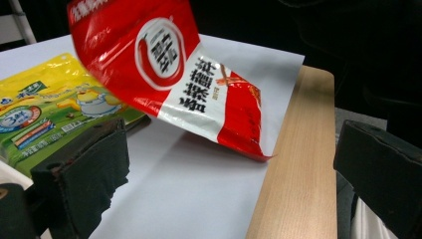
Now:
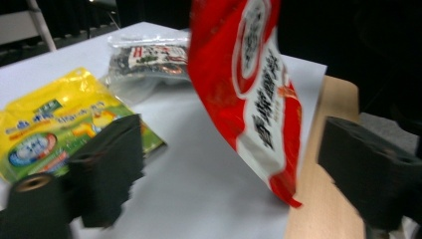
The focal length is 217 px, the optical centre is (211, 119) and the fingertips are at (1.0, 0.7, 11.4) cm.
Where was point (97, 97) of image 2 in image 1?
[82, 79]
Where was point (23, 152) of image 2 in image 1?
[7, 122]
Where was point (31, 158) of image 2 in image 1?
[15, 126]
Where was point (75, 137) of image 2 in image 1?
[59, 109]
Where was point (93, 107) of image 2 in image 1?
[78, 87]
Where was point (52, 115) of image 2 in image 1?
[36, 93]
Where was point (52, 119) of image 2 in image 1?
[36, 96]
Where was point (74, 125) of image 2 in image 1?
[58, 100]
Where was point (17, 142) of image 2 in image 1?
[0, 114]
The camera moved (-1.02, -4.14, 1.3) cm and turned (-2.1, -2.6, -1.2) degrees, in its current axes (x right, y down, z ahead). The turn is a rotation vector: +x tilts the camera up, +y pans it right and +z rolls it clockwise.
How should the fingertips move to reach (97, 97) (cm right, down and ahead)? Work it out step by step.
In image 1: (82, 79)
Lens distortion: small
With the camera's turn undone = (82, 79) rotated by (2.1, 2.6, 1.2) degrees = (95, 69)
Disparity in y = 69 − 97 = -28 px
Pixels from centre = 69 − 119 = -50 px
Depth = (focal length × move down − pixels from centre × move ahead) / disparity = (217 × (-4.14) − (-50) × 1.3) / (-28) = (-898.38 − (-65)) / (-28) = -833.38 / (-28) = 29.8 cm
Right of the camera ≈ -15.8 cm
Down from the camera ≈ -3.1 cm
From the fingertips = (right, down, depth) − fingertips = (-15.8, -3.1, 29.8) − (1.0, 0.7, 11.4) = (-16.8, -3.8, 18.4) cm
Is that point where the fingertips would close? no
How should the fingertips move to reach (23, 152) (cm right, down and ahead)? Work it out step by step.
In image 1: (7, 122)
Lens distortion: small
With the camera's turn undone = (7, 122) rotated by (2.1, 2.6, 1.2) degrees = (25, 110)
Disparity in y = 110 − 152 = -42 px
Pixels from centre = 110 − 119 = -9 px
Depth = (focal length × move down − pixels from centre × move ahead) / disparity = (217 × (-4.14) − (-9) × 1.3) / (-42) = (-898.38 − (-11.7)) / (-42) = -886.68 / (-42) = 21.1 cm
Right of the camera ≈ -18.5 cm
Down from the camera ≈ 3.3 cm
From the fingertips = (right, down, depth) − fingertips = (-18.5, 3.3, 21.1) − (1.0, 0.7, 11.4) = (-19.5, 2.6, 9.7) cm
Is that point where the fingertips would close? no
